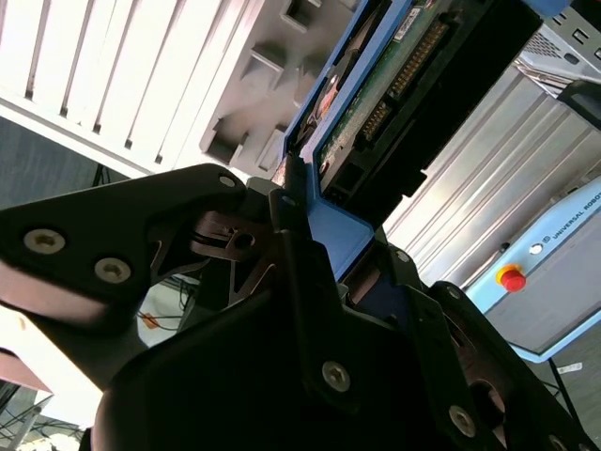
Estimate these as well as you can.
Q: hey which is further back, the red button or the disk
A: The red button
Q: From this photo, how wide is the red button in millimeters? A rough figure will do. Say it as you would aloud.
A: Thirty-three millimetres
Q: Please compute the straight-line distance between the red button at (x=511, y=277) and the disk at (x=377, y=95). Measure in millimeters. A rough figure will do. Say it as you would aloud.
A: Four hundred fifty-nine millimetres
